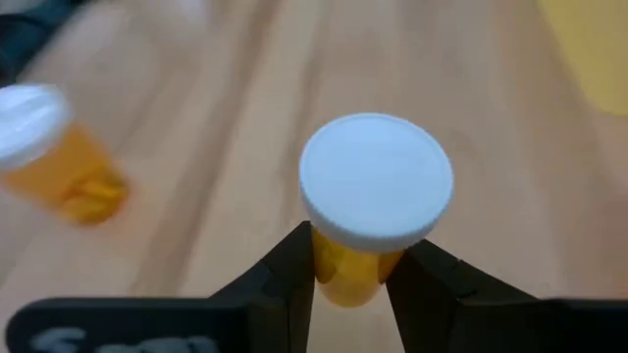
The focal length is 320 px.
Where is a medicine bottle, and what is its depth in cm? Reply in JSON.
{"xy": [371, 211], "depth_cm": 5.2}
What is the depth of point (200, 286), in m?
0.159
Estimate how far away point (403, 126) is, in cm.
6.0
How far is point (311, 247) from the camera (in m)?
0.084
